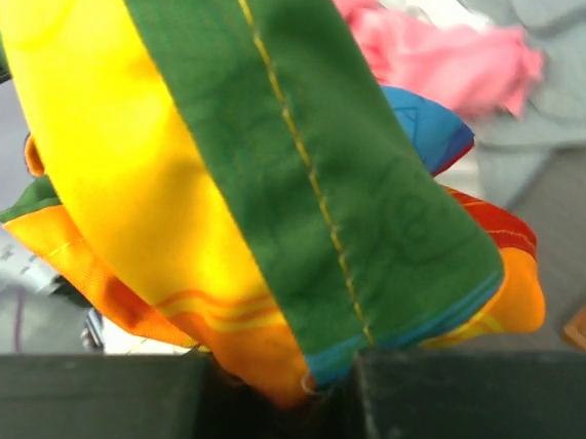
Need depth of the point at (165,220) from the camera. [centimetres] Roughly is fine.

about 7 cm

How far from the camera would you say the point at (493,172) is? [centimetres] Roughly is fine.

about 52 cm

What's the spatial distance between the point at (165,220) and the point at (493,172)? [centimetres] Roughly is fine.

about 52 cm

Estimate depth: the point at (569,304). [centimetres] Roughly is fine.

about 46 cm

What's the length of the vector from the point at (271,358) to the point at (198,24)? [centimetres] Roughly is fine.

about 5 cm

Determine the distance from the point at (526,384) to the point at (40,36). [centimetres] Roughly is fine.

about 8 cm

